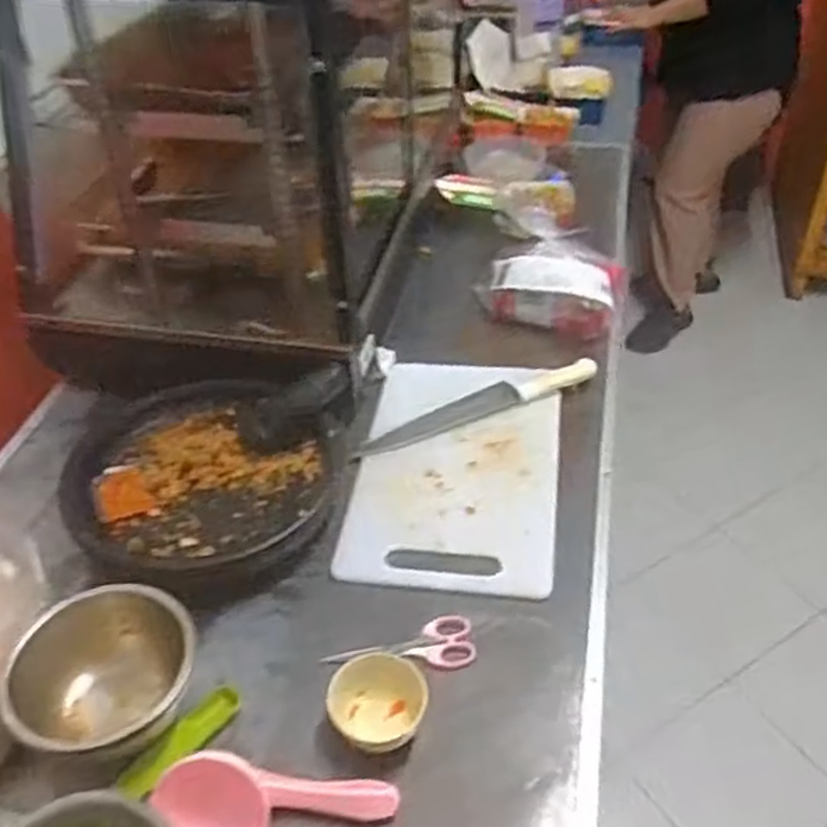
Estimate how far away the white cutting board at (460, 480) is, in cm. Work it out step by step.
Opposite edges: (445, 365), (446, 592)
Real span ≈ 28.7 cm
Apparent span = √((446 − 445)² + (592 − 365)²) = 227 px
Focal length ≈ 840 px
Distance from the camera = focal length × real span ÷ apparent span = 840 × 28.7 ÷ 227 = 106.2 cm
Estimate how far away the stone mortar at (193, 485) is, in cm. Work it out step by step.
Opposite edges: (58, 490), (336, 490)
Real span ≈ 34.5 cm
Apparent span = 336 − 58 = 278 px
Distance from the camera = focal length × real span ÷ apparent span = 840 × 34.5 ÷ 278 = 104.2 cm
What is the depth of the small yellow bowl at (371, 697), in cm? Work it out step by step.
Opposite edges: (324, 702), (428, 702)
Real span ≈ 10.1 cm
Apparent span = 428 − 324 = 104 px
Distance from the camera = focal length × real span ÷ apparent span = 840 × 10.1 ÷ 104 = 81.6 cm
